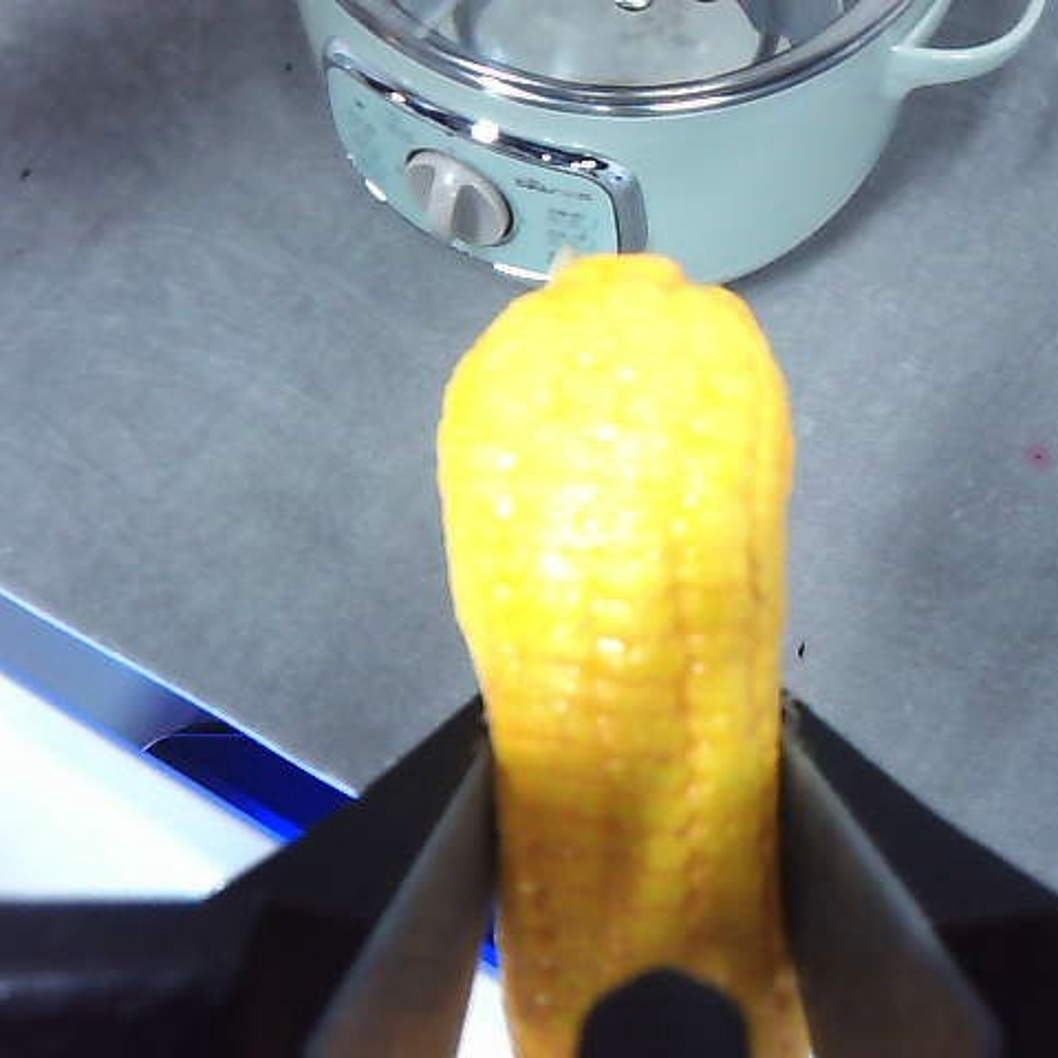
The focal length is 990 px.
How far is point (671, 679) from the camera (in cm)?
10.0
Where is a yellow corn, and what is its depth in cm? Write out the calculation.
Pixel: (622, 574)
Opposite edges: (476, 662), (782, 653)
Apparent span = sqrt((782 - 476)^2 + (662 - 653)^2) = 306 px
Real span: about 3.3 cm
Distance from the camera = focal length * real span / apparent span = 990 * 3.3 / 306 = 10.7 cm
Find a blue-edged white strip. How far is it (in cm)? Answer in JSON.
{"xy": [120, 754], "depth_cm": 37.5}
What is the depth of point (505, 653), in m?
0.103
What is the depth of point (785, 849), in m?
0.119
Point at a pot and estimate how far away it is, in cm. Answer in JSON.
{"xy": [765, 177], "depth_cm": 35.0}
